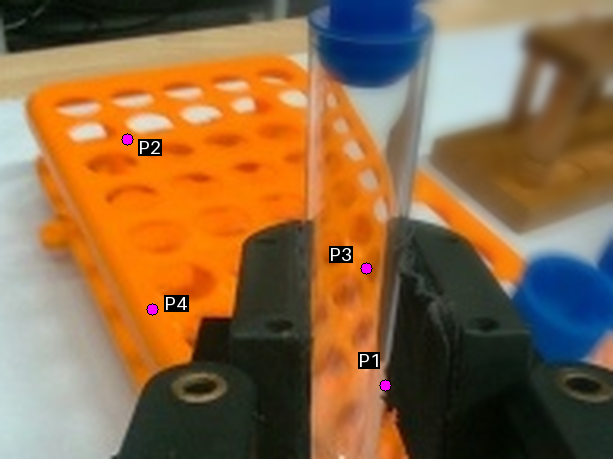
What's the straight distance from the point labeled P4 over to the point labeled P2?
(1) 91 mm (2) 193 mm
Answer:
1
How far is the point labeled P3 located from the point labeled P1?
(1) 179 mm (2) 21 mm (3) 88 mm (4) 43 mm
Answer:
2
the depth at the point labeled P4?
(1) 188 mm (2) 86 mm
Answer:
1
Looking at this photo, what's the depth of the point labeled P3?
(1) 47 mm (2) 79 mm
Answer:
2
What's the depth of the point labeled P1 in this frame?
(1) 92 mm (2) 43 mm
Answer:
1
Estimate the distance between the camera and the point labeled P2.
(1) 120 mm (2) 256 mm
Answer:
2
